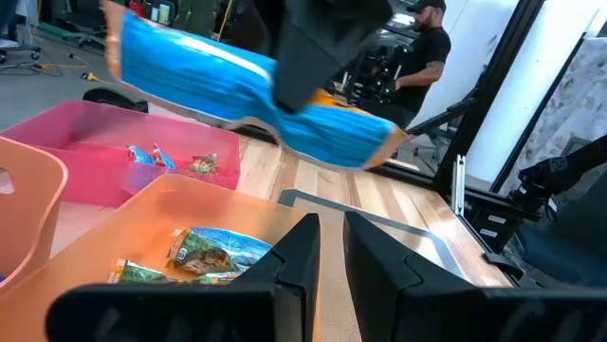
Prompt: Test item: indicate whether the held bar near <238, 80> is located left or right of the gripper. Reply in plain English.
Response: With respect to the fingers, the held bar near <238, 80> is located on the left.

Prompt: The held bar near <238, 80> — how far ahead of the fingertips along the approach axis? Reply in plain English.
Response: Projected onto the approach axis, the distance from the fingertips to the held bar near <238, 80> comes to 0.022 m.

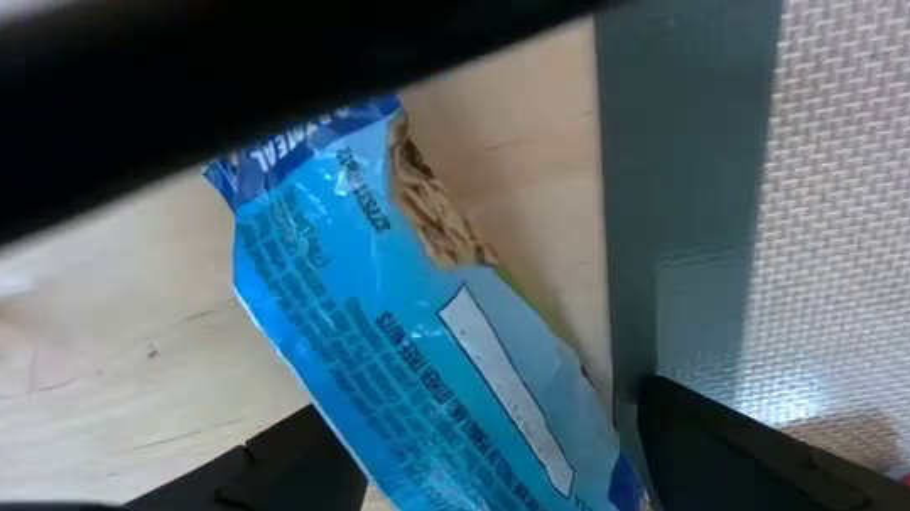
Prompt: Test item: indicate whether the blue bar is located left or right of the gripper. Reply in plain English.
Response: With respect to the fingers, the blue bar is located on the left.

